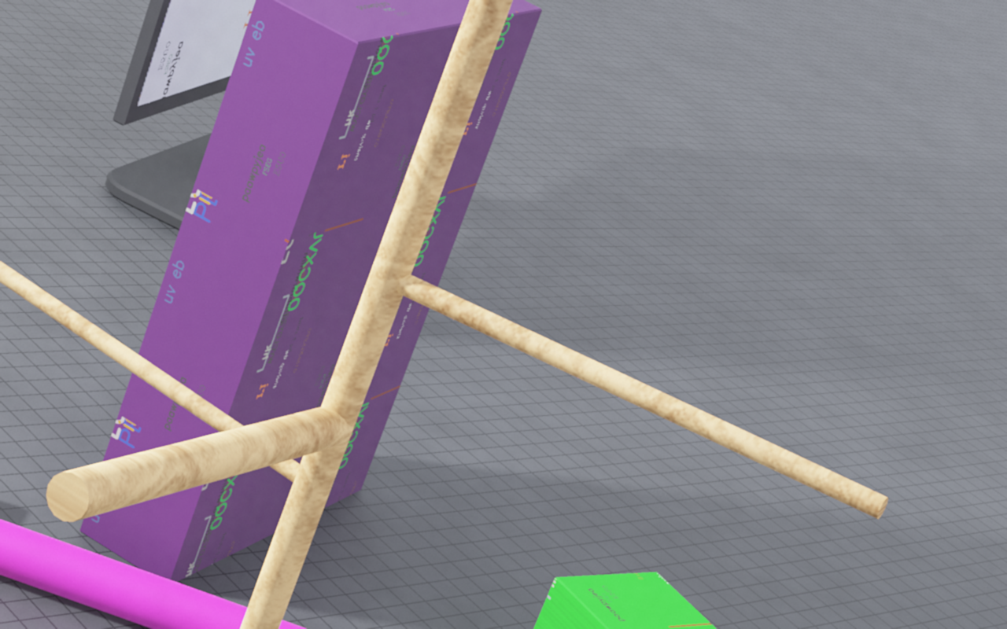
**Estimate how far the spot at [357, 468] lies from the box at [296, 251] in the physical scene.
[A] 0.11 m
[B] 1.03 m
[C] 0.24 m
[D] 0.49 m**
C

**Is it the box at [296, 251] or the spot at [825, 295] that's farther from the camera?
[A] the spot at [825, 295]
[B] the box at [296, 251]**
A

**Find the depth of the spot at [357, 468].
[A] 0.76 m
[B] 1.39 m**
B

